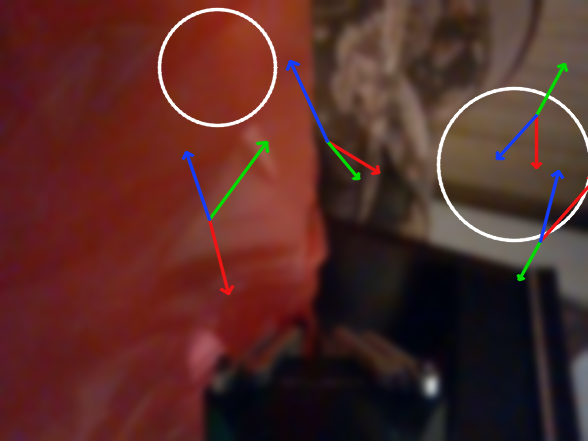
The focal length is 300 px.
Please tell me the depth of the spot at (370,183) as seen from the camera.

102 centimeters

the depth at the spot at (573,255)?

220 centimeters

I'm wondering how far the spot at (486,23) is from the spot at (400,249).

111 centimeters

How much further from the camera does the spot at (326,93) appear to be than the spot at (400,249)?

16 centimeters

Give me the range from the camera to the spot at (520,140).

238 centimeters

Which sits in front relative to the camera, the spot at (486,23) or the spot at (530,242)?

the spot at (486,23)

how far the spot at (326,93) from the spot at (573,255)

247 centimeters

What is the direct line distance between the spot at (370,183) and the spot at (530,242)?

198 centimeters

